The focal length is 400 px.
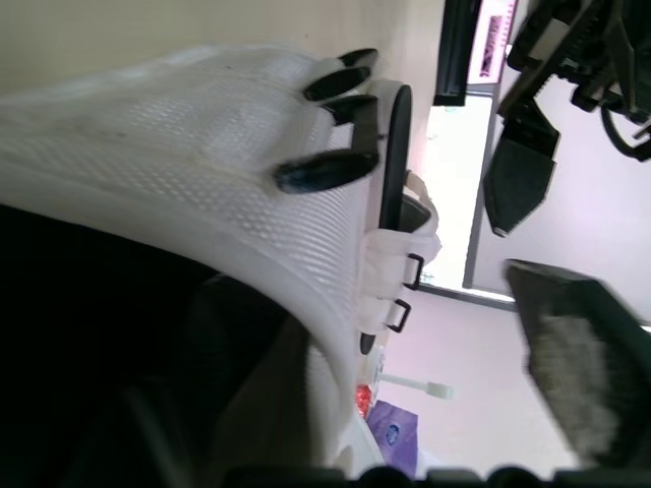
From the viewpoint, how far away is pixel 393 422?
0.510 meters

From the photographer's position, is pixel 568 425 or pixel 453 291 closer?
pixel 568 425

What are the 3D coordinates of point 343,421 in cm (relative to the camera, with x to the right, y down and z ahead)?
(0.4, 3.7, 8.4)

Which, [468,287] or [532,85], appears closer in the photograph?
[532,85]

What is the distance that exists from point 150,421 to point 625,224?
3.884 ft

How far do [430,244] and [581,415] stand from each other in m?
0.296

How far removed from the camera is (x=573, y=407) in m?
0.074

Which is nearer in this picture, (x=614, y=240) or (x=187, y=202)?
(x=187, y=202)

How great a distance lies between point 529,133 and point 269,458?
0.649ft

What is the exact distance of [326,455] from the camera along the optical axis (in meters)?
0.078

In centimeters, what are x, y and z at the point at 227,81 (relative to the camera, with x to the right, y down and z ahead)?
(-2.8, -4.6, 11.1)

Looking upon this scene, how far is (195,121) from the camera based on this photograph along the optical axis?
0.267 ft

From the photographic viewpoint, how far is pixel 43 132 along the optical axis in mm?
68

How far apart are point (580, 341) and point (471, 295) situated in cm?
107.6

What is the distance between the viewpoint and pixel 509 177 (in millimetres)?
203

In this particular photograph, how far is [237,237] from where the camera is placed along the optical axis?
0.212ft

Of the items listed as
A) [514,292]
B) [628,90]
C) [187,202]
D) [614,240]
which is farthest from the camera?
[614,240]

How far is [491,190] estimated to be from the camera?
20.3cm

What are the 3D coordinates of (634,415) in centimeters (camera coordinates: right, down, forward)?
(5.1, 2.8, 6.4)

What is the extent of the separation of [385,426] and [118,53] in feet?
1.658

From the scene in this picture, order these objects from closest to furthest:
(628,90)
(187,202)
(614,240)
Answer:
1. (187,202)
2. (628,90)
3. (614,240)

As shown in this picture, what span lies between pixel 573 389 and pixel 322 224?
5.7 centimetres

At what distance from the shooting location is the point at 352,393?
0.086 m
